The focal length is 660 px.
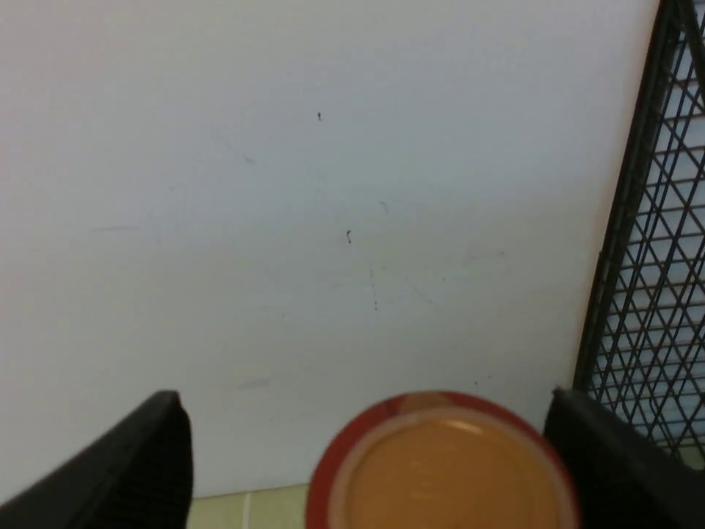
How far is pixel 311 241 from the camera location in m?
0.237

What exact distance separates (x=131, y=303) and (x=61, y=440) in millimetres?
92

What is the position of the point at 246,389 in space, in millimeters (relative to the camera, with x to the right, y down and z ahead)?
(-46, 54, 286)

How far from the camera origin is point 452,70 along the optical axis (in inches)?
7.79

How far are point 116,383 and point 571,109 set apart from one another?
0.673ft

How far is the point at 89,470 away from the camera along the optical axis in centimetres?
8.6

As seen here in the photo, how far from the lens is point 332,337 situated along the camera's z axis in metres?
0.271

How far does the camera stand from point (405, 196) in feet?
0.746

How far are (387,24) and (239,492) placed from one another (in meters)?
0.248

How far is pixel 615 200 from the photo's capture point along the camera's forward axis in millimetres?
237

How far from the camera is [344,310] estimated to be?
0.262 metres

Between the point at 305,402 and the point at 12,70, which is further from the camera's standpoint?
the point at 305,402

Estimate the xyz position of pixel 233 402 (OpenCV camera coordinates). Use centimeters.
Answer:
(-5.2, 6.1, 29.1)

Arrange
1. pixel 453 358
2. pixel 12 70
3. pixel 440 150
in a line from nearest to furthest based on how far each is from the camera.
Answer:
pixel 12 70, pixel 440 150, pixel 453 358

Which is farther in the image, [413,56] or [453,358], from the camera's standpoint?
[453,358]

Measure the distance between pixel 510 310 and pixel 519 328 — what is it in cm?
1.2

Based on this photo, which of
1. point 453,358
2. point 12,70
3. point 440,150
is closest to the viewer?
point 12,70

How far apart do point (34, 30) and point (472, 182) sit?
0.139m

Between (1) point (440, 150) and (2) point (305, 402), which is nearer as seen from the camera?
(1) point (440, 150)

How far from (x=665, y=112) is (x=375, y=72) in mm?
92

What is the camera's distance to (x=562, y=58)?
198 mm

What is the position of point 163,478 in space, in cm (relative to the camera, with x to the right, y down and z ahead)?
(-2.9, 3.3, 10.2)

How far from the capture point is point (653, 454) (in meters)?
0.091
